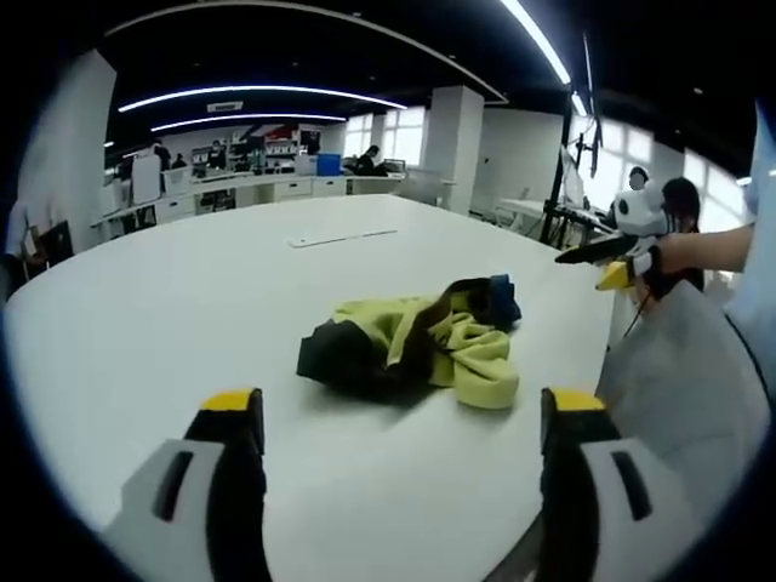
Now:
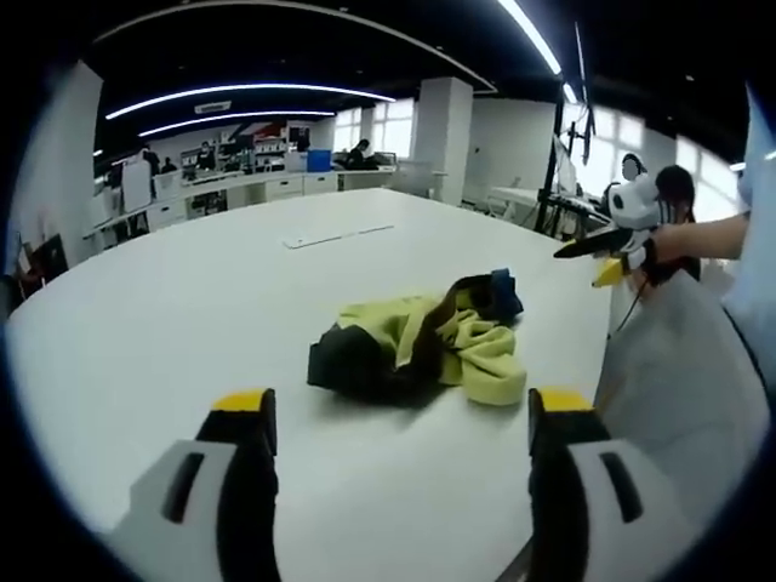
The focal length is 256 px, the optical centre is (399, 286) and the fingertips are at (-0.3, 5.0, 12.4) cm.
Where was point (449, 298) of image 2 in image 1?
[443, 299]
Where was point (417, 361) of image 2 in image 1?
[407, 360]
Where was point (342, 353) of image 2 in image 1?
[334, 347]
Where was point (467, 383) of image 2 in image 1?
[458, 385]
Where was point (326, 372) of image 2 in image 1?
[317, 365]
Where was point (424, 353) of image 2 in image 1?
[415, 352]
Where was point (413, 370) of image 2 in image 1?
[403, 368]
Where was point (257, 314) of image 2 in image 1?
[257, 309]
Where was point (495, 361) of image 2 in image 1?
[488, 364]
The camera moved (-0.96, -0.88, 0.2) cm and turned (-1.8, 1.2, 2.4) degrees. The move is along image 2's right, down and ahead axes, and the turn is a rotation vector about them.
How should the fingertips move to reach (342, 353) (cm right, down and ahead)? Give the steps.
In image 1: (334, 347)
Lens distortion: small
Corrected for the turn = (334, 347) rotated by (1.8, -1.2, -2.4) degrees = (331, 342)
Disparity in x = 331 - 342 = -11 px
Pixels from centre = 331 - 399 = -68 px
Depth = (focal length * move right - pixels from centre * move ahead) / disparity = (256 * (-0.96) - (-68) * 0.2) / (-11) = (-245.76 - (-13.6)) / (-11) = -232.16 / (-11) = 21.1 cm
Right of the camera ≈ -4.9 cm
Down from the camera ≈ 5.7 cm
Offset = (right, down, depth) - fingertips = (-4.9, 5.7, 21.1) - (-0.3, 5.0, 12.4) = (-4.6, 0.7, 8.7) cm
If I closed now, would that point be between the fingertips? no
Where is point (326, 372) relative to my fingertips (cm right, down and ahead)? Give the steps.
In image 1: (317, 365)
Lens distortion: small
Corrected for the turn = (317, 365) rotated by (1.8, -1.2, -2.4) degrees = (315, 360)
Disparity in y = 360 - 372 = -12 px
Pixels from centre = 360 - 286 = 74 px
Depth = (focal length * move down - pixels from centre * move ahead) / disparity = (256 * (-0.88) - 74 * 0.2) / (-12) = (-225.28 - 14.8) / (-12) = -240.08 / (-12) = 20.0 cm
Right of the camera ≈ -6.1 cm
Down from the camera ≈ 7.2 cm
Offset = (right, down, depth) - fingertips = (-6.1, 7.2, 20.0) - (-0.3, 5.0, 12.4) = (-5.8, 2.2, 7.6) cm
If I closed now, would that point be between the fingertips? no
